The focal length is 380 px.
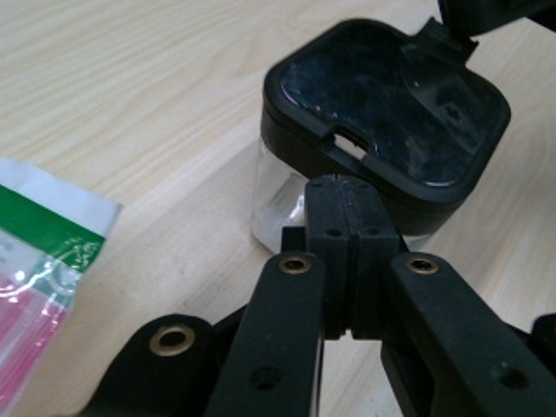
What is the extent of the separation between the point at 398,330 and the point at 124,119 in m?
0.200

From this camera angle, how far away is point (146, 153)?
21.0cm

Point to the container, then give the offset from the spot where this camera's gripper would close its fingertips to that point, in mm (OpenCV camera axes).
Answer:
(377,131), offset (11, -26, 4)

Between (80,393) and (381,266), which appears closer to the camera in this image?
(381,266)

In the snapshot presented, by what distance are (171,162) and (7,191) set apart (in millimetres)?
89

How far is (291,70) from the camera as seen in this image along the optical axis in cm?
12.4

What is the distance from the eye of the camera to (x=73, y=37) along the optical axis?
256mm

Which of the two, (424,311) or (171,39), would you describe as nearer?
(424,311)

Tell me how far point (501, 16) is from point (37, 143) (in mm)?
221

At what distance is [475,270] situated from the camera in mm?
194

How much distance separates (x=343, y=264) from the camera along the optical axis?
8.2 centimetres

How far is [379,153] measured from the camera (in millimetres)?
103

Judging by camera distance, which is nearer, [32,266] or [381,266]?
[381,266]

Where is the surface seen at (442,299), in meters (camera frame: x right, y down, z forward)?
(0.029, 0.016, 0.064)

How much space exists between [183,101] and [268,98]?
0.134 m

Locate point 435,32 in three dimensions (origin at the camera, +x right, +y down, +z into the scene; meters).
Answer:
(0.064, -0.071, 0.147)

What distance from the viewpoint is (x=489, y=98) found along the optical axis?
133 millimetres

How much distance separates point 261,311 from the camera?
64 mm
